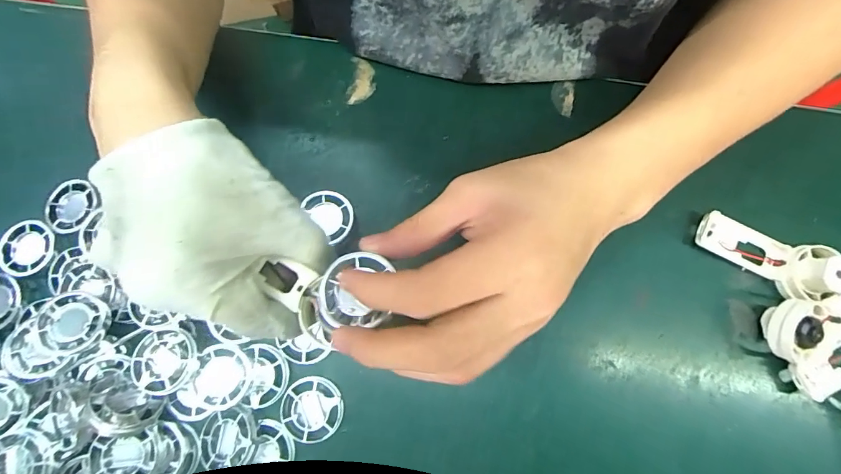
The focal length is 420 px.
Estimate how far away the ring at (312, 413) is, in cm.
26.4
